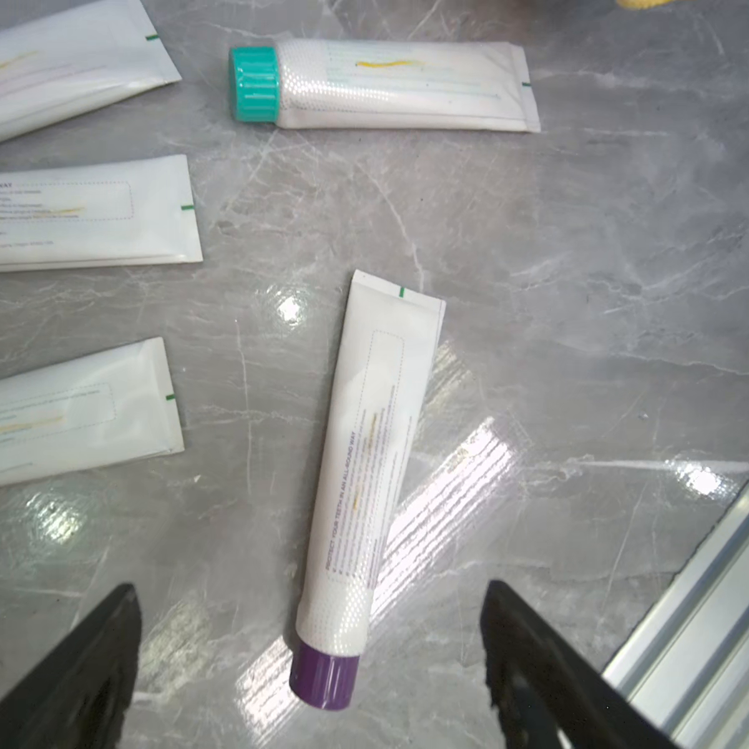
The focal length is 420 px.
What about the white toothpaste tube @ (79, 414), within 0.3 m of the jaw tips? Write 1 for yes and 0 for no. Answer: 1
